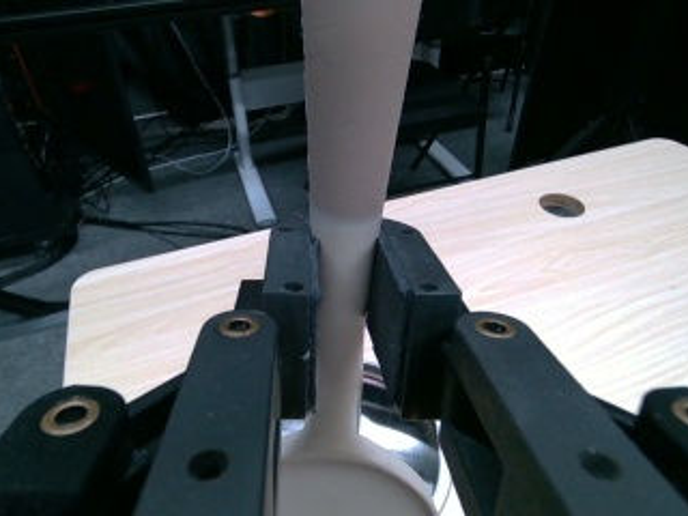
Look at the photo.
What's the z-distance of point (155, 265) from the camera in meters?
0.5 meters from the camera.

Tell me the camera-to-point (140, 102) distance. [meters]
2.2 meters.

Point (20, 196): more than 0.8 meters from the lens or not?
Yes.

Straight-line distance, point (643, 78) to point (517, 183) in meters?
Straight line: 1.2 meters.

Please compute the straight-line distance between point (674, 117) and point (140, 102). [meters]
The distance is about 2.1 meters.

